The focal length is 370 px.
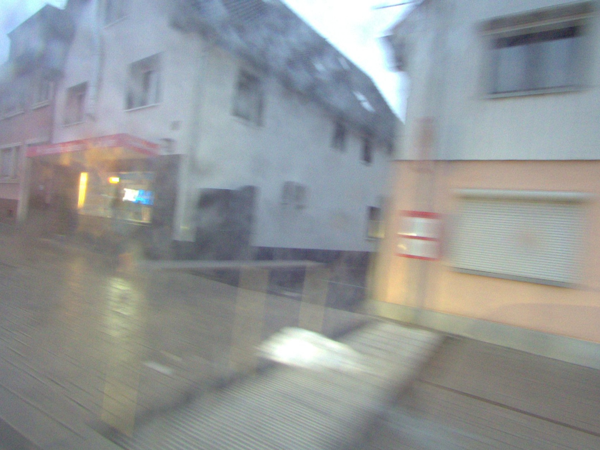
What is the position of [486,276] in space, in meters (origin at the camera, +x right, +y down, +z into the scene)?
(2.94, 0.79, 5.81)

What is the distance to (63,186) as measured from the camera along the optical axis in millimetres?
13185

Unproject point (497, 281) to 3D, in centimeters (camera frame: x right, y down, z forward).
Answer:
(308, 84, 575)

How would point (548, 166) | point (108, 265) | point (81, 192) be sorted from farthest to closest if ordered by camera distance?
point (81, 192) > point (108, 265) > point (548, 166)

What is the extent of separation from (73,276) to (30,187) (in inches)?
461

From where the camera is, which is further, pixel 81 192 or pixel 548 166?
pixel 81 192

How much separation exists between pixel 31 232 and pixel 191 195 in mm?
9749

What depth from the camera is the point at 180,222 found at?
880cm

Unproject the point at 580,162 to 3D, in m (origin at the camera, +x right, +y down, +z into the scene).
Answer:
(3.99, -0.85, 5.29)

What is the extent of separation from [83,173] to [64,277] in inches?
261

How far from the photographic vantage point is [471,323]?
582 centimetres

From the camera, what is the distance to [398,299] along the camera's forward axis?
6.52 metres

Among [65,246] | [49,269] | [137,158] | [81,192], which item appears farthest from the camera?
[81,192]

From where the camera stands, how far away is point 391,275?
21.8 feet

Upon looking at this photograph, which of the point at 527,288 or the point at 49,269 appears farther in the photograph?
the point at 49,269

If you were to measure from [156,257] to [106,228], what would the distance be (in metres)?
2.58

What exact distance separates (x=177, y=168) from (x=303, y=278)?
581 centimetres

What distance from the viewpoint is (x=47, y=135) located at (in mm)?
14484

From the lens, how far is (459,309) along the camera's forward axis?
19.6ft

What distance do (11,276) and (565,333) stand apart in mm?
9024

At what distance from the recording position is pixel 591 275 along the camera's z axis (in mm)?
5152

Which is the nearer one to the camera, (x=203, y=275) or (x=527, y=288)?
(x=527, y=288)

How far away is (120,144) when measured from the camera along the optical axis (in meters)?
8.68
